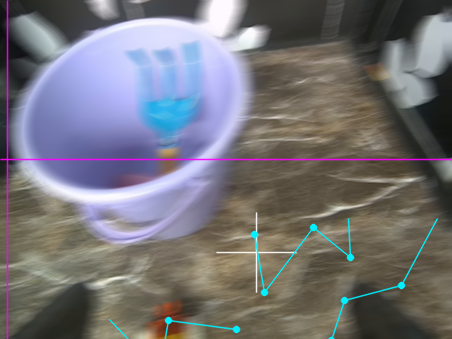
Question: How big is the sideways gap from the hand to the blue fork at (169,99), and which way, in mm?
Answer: Left: 62 millimeters.

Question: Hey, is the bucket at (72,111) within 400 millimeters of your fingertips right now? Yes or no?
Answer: Yes.

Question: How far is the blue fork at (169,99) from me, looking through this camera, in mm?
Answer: 324 millimeters.

